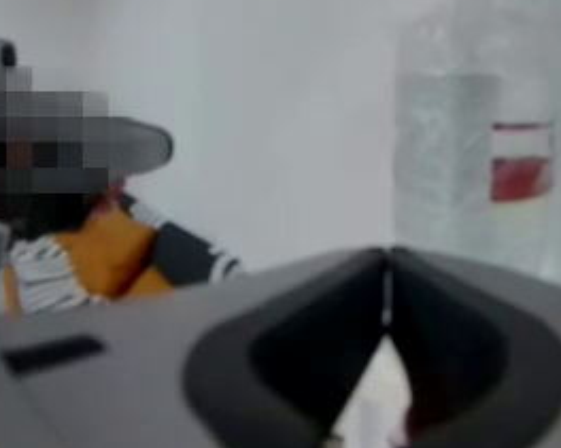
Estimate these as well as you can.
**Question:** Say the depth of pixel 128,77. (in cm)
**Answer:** 164.5 cm

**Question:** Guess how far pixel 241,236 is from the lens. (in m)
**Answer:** 1.131 m

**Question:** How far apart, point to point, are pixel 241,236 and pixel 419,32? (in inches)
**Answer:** 35.4 in

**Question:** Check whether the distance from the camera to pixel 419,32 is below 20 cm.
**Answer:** no

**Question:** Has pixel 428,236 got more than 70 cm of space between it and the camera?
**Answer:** no

